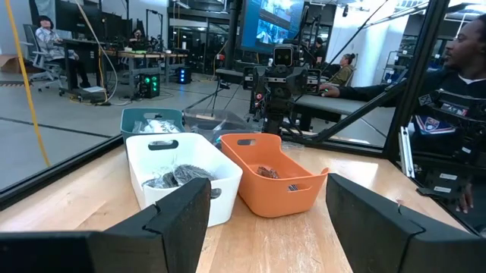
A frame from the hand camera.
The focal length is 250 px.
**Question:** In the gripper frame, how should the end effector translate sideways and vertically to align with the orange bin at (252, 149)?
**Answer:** right: 5 mm and down: 154 mm

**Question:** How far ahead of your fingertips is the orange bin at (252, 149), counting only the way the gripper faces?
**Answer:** 415 mm

